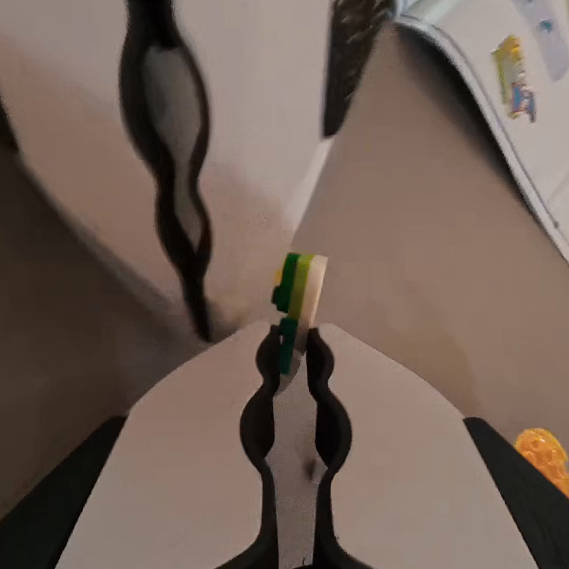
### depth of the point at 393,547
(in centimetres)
Looks like 6.7cm.

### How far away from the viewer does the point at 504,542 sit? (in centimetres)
The depth is 6.7cm.

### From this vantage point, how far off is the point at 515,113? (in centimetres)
Around 23.3cm.

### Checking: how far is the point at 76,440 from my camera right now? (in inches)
It's 5.8in away.

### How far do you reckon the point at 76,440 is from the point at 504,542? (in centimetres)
Estimated: 12.0cm.

